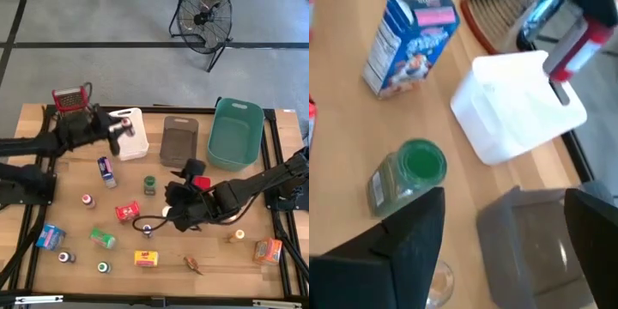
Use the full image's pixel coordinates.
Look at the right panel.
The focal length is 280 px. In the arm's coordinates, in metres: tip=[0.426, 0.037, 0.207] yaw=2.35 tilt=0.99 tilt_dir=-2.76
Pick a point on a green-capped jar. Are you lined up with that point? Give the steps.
Green-capped jar: at (405, 175)
Spot straight below the gripper: (379, 267)
Offset right in the image ≈ -0.013 m (as if seen from straight overhead; perspective puts the point's pixel right of the landing spot)
Offset up in the image ≈ 0.055 m
Image right, in the arm's axes = (cos(yaw), sin(yaw)) = (cos(2.35), sin(2.35)) = (-0.703, 0.711)
Image up, in the arm's axes = (-sin(yaw), cos(yaw)) = (-0.711, -0.703)
Move = offset right × image right + offset up × image up = -0.013 × (-0.703, 0.711) + 0.055 × (-0.711, -0.703) = (-0.030, -0.048) m
New position = tip + move = (0.426, 0.037) + (-0.030, -0.048) = (0.396, -0.011) m
Distance to move = √((-0.030)² + (-0.048)²) = 0.057 m
Lined up (within 0.02 m)? 0.057 ≥ 0.02, so no
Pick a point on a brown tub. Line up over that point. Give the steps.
Brown tub: at (539, 236)
Spot straight below the gripper: (379, 267)
Offset right in the image ≈ 0.220 m
Offset up in the image ≈ 0.059 m
Image right, in the arm's axes = (cos(yaw), sin(yaw)) = (cos(2.35), sin(2.35)) = (-0.703, 0.711)
Image up, in the arm's axes = (-sin(yaw), cos(yaw)) = (-0.711, -0.703)
Move = offset right × image right + offset up × image up = 0.220 × (-0.703, 0.711) + 0.059 × (-0.711, -0.703) = (-0.197, 0.115) m
New position = tip + move = (0.426, 0.037) + (-0.197, 0.115) = (0.229, 0.152) m
Distance to move = √((-0.197)² + 0.115²) = 0.228 m
Already lined up (within 0.02 m)? 0.228 ≥ 0.02, so no
